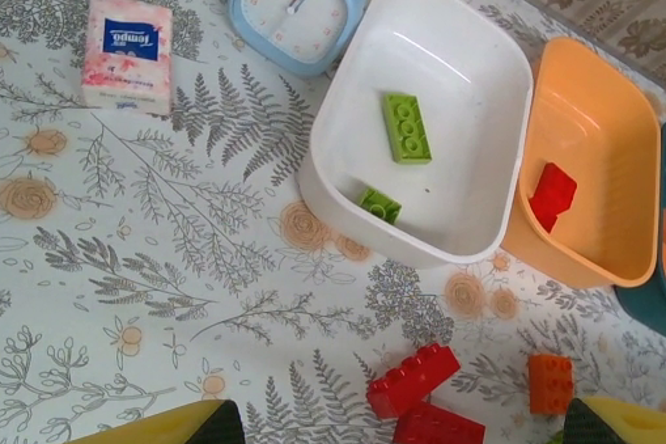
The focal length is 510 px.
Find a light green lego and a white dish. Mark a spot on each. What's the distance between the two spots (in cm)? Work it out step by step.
Light green lego: at (402, 111), depth ~ 44.6 cm
White dish: at (421, 45), depth ~ 48.4 cm
Difference across the image ~ 7.6 cm
Depth difference = 48.4 - 44.6 = 3.8 cm
Straight-line distance = sqrt(difference across the image**2 + depth difference**2) = sqrt(7.6**2 + 3.8**2) = 8.5 cm
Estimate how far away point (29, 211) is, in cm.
30.3
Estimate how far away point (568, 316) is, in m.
0.48
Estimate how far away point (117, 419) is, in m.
0.29
